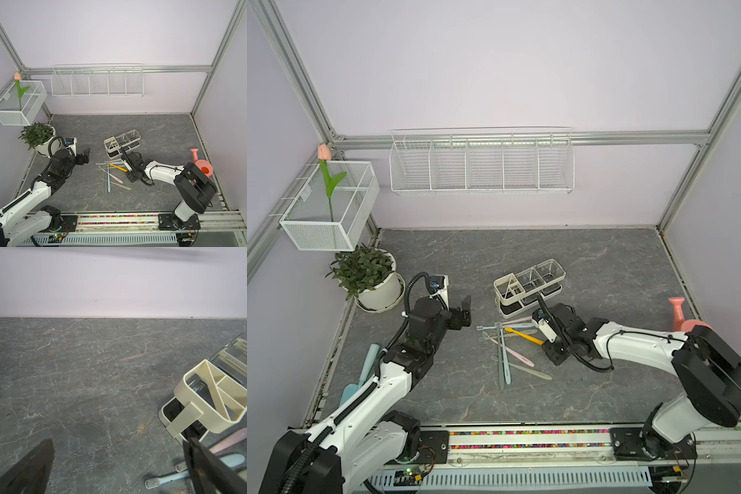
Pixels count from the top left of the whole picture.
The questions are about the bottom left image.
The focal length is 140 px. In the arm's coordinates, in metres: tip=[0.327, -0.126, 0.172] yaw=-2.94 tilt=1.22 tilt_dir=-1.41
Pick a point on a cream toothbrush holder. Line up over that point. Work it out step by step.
Cream toothbrush holder: at (193, 394)
Going straight down, the gripper lands at: (105, 480)
Offset right in the image: about 0.112 m
Offset up in the image: about 0.078 m
Image right, in the arm's axes = (cos(yaw), sin(yaw)) = (cos(-2.94), sin(-2.94)) = (-0.980, -0.200)
Image up, in the arm's axes = (-sin(yaw), cos(yaw)) = (0.200, -0.980)
Move = offset right * image right + offset up * image up = 0.112 * (-0.980, -0.200) + 0.078 * (0.200, -0.980) = (-0.094, -0.099) m
New position = tip + move = (0.327, -0.126) + (-0.094, -0.099) = (0.233, -0.225) m
Length of the move = sqrt((-0.094)^2 + (-0.099)^2) = 0.137 m
Lined up to begin with (within 0.02 m)? 0.137 >= 0.02, so no
